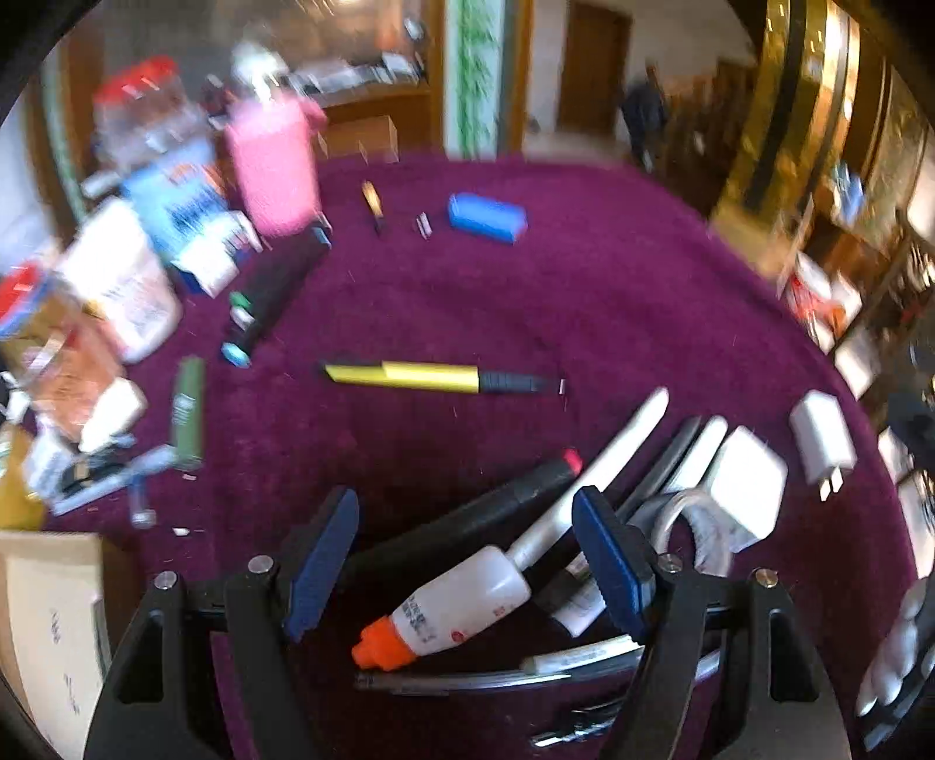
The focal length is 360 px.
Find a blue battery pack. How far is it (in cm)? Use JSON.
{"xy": [488, 217], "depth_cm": 29.9}
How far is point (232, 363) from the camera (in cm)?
20.1
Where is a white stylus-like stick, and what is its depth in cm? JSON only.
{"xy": [608, 462], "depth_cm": 15.7}
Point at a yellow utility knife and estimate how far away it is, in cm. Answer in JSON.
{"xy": [427, 377], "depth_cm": 19.2}
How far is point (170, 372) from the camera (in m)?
0.196
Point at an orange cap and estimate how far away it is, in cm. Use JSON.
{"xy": [385, 644], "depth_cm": 10.2}
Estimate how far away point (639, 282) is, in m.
0.267
